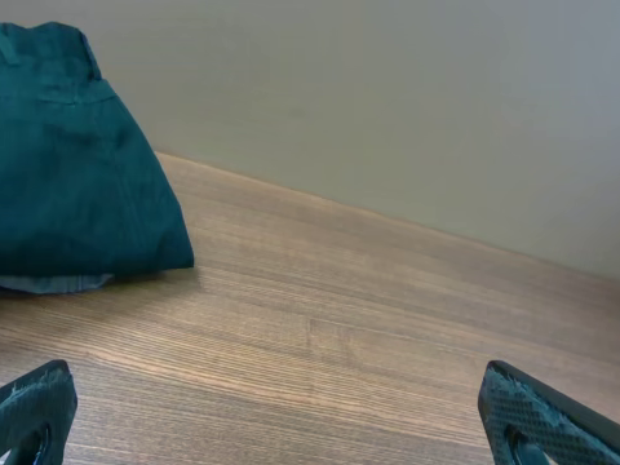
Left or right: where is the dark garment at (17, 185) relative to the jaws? left
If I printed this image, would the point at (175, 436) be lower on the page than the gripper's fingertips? yes
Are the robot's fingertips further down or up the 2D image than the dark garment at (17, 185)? down
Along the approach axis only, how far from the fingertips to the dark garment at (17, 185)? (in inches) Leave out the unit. 7.1
